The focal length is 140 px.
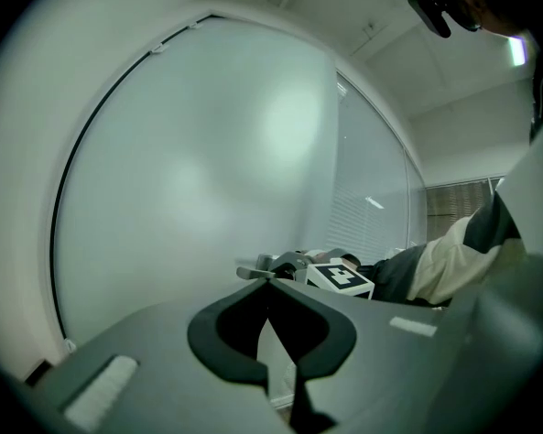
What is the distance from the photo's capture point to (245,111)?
41.7cm

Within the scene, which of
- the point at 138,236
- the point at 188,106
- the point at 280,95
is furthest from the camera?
the point at 280,95

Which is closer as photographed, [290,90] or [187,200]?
[187,200]

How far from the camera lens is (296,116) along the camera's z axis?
0.499 meters

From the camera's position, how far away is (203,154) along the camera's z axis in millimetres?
363

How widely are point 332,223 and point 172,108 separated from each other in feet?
2.374

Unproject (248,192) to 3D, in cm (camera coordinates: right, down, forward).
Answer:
(-7.1, -7.5, 41.8)

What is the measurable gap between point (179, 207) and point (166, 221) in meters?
0.052

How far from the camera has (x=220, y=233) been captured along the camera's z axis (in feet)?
1.248

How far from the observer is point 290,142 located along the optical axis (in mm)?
484

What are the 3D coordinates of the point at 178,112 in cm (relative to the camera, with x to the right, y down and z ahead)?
(-29.6, -33.7, 32.3)

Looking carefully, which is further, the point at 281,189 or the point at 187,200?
the point at 281,189

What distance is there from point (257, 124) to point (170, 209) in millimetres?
397

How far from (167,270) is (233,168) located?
0.357m

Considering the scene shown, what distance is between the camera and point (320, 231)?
51.6 centimetres

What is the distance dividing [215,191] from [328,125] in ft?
1.942

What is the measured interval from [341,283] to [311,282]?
0.126ft

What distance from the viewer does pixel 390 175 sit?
2.816ft

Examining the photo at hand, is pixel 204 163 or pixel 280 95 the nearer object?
pixel 204 163

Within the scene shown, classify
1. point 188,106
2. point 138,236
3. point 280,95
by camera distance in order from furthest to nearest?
1. point 280,95
2. point 188,106
3. point 138,236

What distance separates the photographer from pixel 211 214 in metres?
0.372

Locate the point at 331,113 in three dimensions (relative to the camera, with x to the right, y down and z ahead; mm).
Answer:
(314, -527, 580)

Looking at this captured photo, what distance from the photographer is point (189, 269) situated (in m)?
0.339
